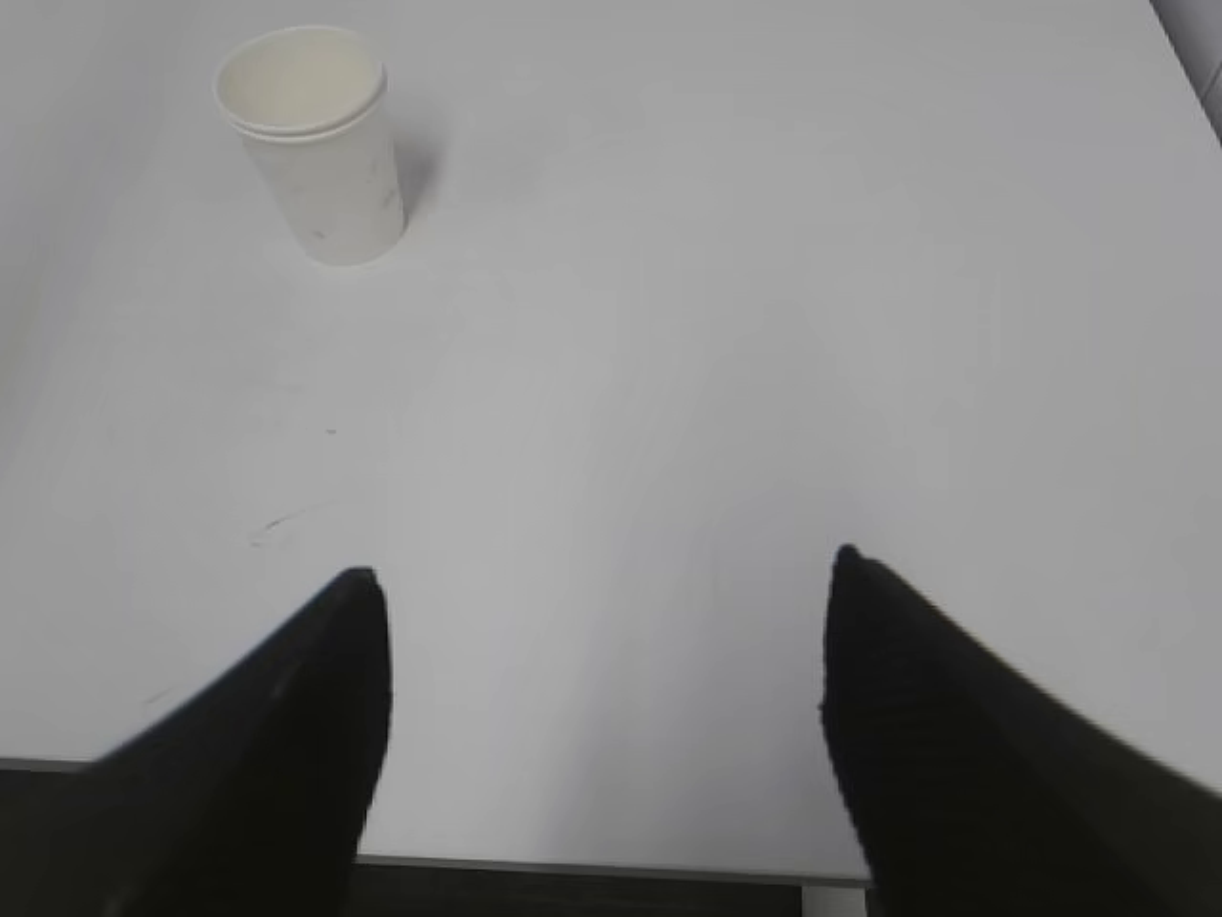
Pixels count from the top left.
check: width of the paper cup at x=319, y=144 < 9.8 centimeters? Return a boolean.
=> true
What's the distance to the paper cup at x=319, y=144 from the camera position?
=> 39.3 centimeters, roughly.
